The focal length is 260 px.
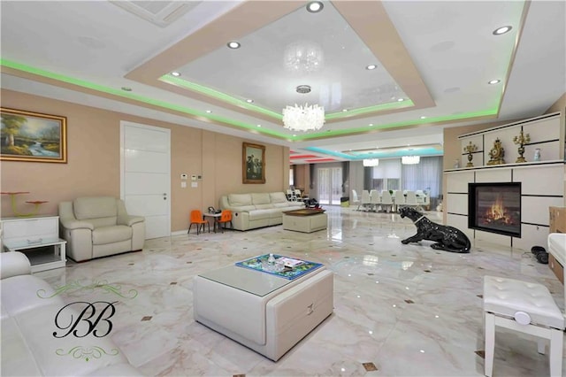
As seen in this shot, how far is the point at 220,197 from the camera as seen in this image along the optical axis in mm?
7734

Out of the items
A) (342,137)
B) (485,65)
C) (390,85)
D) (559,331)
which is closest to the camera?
(559,331)

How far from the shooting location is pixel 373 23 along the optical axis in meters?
2.61

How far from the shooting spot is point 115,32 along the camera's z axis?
115 inches

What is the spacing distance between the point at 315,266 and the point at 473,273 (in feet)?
8.97

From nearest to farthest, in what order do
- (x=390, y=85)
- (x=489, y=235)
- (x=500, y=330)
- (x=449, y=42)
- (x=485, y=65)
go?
1. (x=500, y=330)
2. (x=449, y=42)
3. (x=485, y=65)
4. (x=390, y=85)
5. (x=489, y=235)

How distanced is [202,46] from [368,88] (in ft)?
9.97

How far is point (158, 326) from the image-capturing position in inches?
94.1

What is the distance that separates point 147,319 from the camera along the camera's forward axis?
2492 millimetres

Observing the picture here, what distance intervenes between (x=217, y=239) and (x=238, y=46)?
166 inches

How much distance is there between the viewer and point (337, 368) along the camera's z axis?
1833 mm

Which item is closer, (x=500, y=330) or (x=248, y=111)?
(x=500, y=330)

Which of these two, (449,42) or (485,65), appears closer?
(449,42)

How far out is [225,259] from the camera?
174 inches

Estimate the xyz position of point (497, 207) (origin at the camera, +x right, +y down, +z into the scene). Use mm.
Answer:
(4679, 415, 5664)

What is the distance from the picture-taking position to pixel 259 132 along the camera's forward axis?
7.91m

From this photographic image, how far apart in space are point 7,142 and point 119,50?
8.80 feet

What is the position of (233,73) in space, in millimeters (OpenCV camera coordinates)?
(-770, -1810, 4070)

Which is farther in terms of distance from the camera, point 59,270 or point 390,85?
point 390,85

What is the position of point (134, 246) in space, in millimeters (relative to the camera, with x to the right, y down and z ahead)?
(-2773, 1084, 4859)

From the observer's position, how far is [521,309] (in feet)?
5.44

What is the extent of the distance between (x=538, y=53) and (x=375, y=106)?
3009 mm

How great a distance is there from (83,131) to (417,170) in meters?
14.0
